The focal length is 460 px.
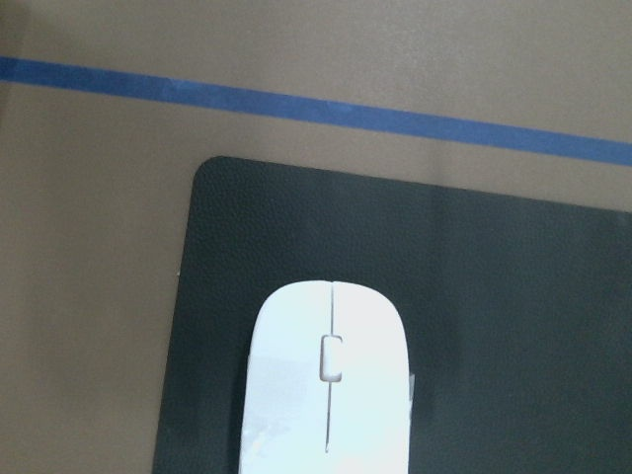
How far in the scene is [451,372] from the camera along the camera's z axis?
0.18 m

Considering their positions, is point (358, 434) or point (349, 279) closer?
point (358, 434)

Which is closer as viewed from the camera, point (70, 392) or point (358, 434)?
point (358, 434)

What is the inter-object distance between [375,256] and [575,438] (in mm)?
107

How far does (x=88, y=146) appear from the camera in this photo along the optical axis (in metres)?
0.18

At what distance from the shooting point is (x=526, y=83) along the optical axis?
0.19m

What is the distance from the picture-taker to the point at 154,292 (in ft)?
0.58

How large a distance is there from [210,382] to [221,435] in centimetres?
2.0

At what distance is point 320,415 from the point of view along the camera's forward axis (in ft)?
0.48

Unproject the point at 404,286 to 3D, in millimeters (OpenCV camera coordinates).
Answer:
(35, 19, 183)

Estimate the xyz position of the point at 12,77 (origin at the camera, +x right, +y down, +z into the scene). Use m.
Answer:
(-0.120, -0.064, 0.180)

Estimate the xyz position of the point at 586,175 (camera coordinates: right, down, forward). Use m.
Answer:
(0.113, -0.027, 0.191)

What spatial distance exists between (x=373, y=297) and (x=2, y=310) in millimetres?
140

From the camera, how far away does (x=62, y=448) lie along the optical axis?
17.0cm

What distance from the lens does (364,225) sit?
18.4cm

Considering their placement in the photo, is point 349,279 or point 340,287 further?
point 349,279

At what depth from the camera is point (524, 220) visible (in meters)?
0.19

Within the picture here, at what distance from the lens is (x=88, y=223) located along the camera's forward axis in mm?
178

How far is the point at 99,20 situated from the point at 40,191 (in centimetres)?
7.2

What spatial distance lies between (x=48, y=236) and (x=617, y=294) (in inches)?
8.99
